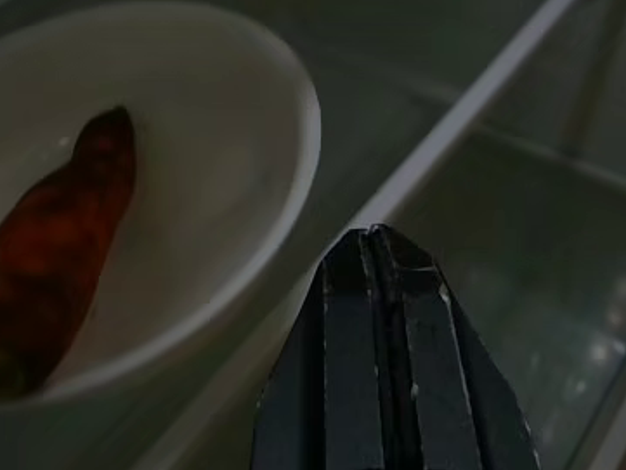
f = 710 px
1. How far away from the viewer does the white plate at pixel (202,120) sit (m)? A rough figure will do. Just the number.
0.25
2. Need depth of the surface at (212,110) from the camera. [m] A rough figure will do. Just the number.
0.25
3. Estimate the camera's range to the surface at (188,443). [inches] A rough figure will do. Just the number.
7
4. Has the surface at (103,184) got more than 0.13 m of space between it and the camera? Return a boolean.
true
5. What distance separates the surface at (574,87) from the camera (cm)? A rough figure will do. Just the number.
47
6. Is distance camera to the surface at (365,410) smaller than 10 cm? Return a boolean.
true
